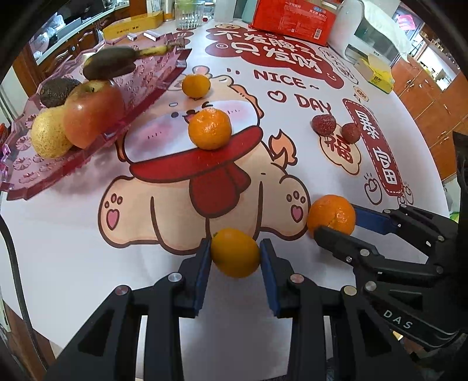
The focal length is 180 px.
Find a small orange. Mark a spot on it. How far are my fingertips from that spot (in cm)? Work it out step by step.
Where the fingertips would meet: pixel (232, 245), depth ≈ 13.1 cm
Small orange: pixel (235, 253), depth ≈ 10.8 cm
Forward = object depth − fingertip depth = 10.8 − 13.1 = -2.3 cm
Right of the fingertips ≈ 0.2 cm
Down from the fingertips ≈ -0.1 cm
Straight-line distance = √(forward² + right² + down²) = √((-2.3)² + 0.2² + (-0.1)²) = 2.3 cm
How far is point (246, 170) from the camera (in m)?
0.172
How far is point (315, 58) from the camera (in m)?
0.323
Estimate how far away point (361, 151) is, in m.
0.217
